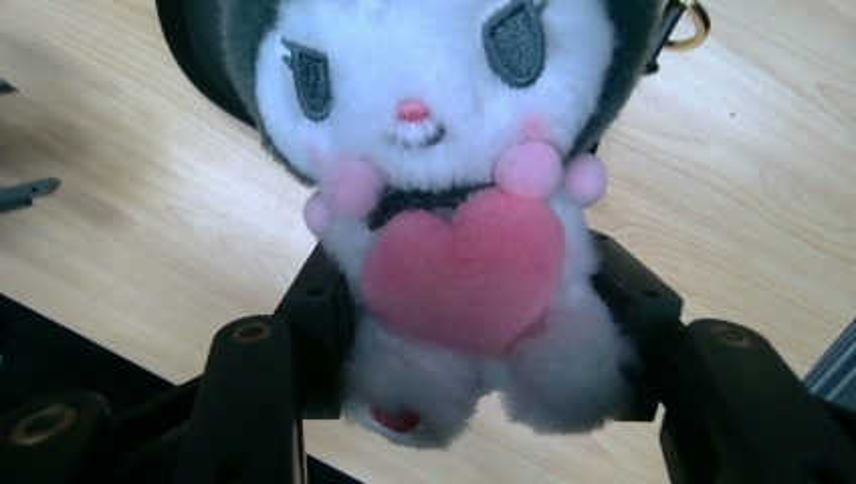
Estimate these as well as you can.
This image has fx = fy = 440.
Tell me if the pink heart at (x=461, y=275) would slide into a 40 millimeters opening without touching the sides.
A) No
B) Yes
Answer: B)
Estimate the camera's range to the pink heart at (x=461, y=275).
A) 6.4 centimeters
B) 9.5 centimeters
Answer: A)
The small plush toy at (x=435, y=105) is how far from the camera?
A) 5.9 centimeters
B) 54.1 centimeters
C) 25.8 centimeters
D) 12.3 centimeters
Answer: A)
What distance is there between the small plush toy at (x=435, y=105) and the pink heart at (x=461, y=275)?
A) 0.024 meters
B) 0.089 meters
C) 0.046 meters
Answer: A)
